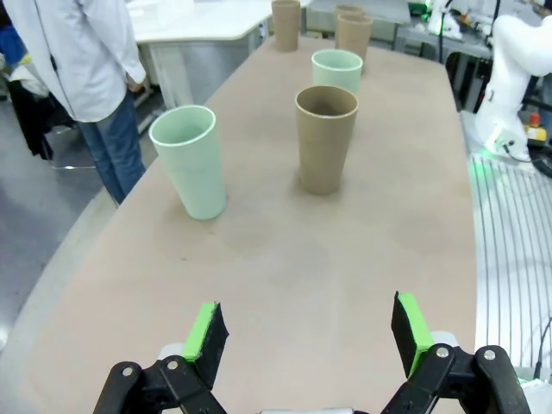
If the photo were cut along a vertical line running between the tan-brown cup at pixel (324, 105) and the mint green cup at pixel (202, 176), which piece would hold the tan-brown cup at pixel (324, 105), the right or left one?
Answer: Right
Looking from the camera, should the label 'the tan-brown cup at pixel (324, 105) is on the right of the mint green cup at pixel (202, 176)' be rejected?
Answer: No
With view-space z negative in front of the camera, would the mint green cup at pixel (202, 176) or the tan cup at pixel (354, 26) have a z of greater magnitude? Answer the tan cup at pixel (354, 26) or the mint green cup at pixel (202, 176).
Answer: The tan cup
